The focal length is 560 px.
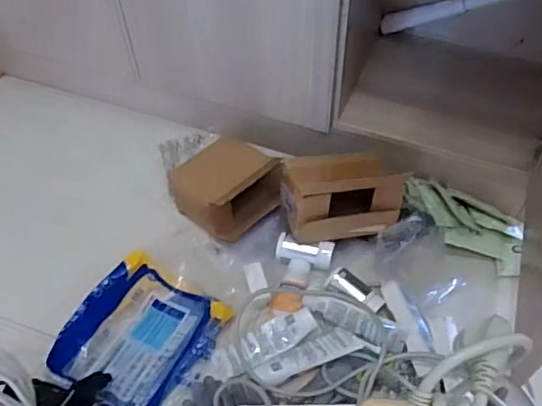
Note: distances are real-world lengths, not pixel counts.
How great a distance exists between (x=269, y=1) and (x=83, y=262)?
651 millimetres

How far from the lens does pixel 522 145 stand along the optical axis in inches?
46.69

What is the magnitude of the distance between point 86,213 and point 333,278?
0.58m

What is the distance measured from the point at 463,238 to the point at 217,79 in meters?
0.53

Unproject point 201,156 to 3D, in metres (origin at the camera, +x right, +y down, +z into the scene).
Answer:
(-0.129, -0.085, 1.082)

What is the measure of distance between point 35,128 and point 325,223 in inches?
26.65

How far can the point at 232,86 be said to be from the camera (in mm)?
1053

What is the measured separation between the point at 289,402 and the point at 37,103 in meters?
0.83

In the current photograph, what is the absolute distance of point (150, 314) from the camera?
3.038 feet

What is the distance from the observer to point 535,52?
1.11 m

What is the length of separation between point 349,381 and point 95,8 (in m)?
0.79

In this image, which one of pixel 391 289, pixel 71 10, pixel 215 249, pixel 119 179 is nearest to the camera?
pixel 391 289

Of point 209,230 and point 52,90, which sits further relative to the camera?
point 52,90

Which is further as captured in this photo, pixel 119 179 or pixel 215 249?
pixel 119 179

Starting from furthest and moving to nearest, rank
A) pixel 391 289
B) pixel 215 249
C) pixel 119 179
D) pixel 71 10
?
pixel 119 179
pixel 71 10
pixel 215 249
pixel 391 289

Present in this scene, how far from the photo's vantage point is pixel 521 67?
1.14m

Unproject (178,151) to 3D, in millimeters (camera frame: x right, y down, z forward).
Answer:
(-180, -98, 1129)

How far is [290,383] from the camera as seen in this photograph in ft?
2.76

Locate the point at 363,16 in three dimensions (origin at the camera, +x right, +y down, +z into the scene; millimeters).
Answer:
(187, -370, 1156)

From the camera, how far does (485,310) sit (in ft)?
3.04

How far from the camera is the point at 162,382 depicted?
2.772 feet

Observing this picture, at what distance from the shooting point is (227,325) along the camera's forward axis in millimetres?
883

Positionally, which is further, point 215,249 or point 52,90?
point 52,90
